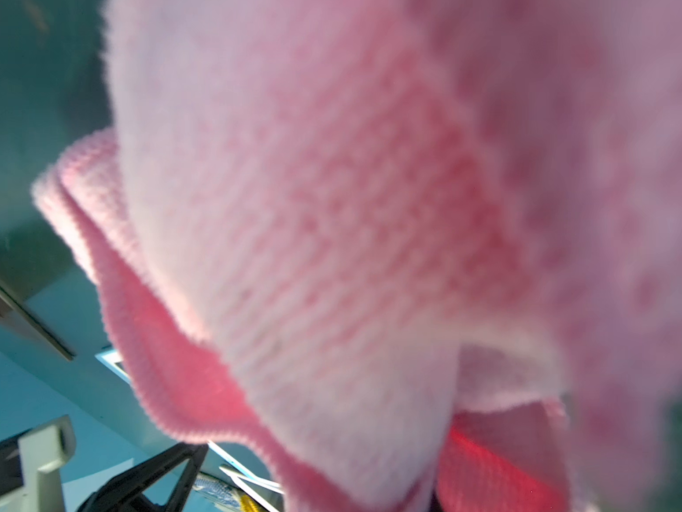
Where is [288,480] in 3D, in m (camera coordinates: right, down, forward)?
(-0.012, 0.049, 0.070)

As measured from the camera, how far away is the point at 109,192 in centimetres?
6.8

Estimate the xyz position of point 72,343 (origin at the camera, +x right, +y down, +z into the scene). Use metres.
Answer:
(-0.230, 0.071, 0.269)

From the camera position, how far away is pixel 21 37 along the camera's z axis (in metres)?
0.075

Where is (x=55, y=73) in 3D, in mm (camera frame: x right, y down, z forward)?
(-71, -43, 78)

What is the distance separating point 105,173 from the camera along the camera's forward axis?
0.067m

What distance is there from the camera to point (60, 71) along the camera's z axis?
0.251 ft

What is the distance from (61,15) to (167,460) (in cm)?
30.3

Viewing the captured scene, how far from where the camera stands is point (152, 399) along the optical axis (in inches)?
3.08

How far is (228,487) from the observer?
40.1 centimetres

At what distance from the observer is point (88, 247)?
0.069m

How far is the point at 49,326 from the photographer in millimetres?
262

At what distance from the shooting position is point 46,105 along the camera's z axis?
0.087 metres
